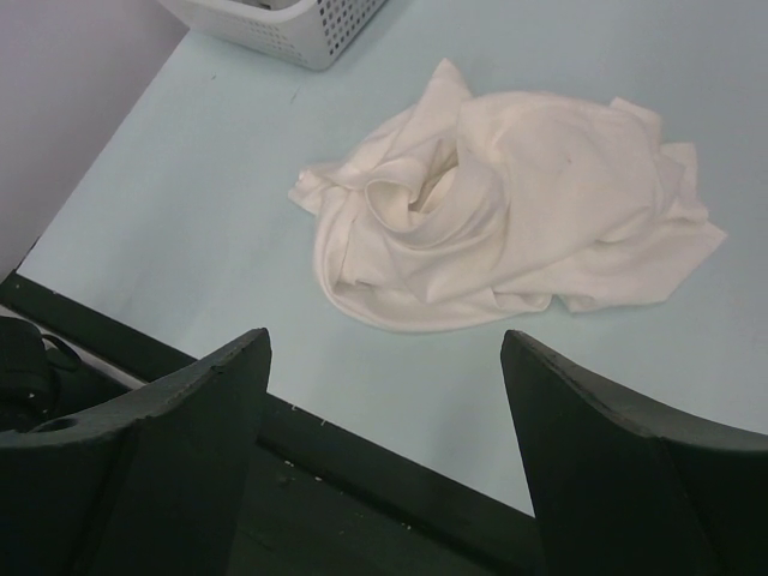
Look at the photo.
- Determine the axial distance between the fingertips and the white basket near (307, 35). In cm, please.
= 43.3
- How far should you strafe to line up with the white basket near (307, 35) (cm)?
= left: 8.4
